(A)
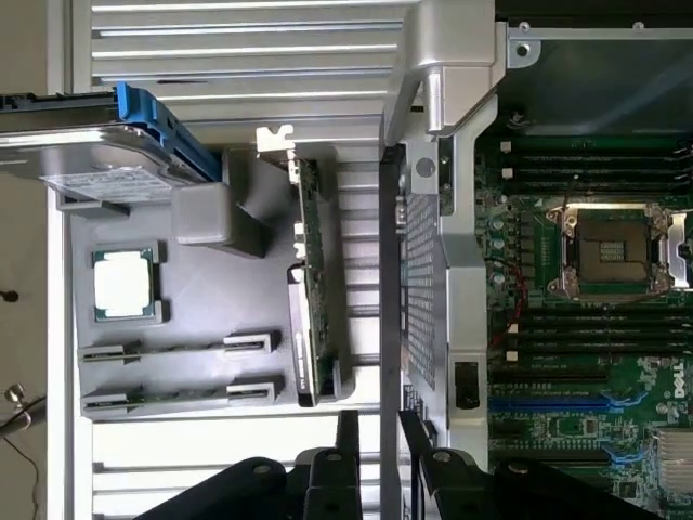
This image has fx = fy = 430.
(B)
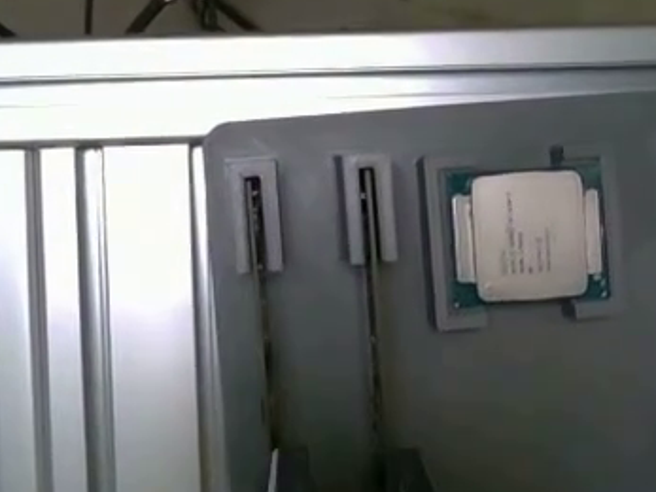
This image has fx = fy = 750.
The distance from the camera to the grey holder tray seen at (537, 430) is 268 mm.
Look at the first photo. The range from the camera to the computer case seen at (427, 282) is 223 mm.
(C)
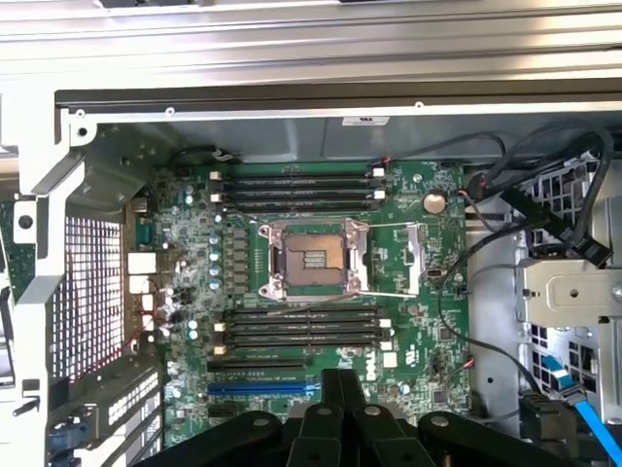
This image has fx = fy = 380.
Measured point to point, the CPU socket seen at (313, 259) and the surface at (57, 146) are 216 mm apart.
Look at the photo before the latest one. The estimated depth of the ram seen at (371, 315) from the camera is 257 mm.
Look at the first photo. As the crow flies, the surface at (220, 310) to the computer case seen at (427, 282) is 187 mm.
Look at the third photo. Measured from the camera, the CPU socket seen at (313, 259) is 356 mm away.
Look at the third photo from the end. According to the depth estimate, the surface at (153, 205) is 342 mm from the camera.
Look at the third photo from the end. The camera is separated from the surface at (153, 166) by 242 mm.
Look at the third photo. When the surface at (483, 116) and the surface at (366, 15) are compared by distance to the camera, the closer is the surface at (483, 116).
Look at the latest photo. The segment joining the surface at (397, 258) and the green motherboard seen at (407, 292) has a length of 33 mm.
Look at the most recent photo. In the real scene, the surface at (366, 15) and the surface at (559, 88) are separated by 239 mm, point to point.
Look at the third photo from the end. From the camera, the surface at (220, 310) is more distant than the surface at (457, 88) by 156 mm.
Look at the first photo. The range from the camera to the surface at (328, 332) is 340 mm.
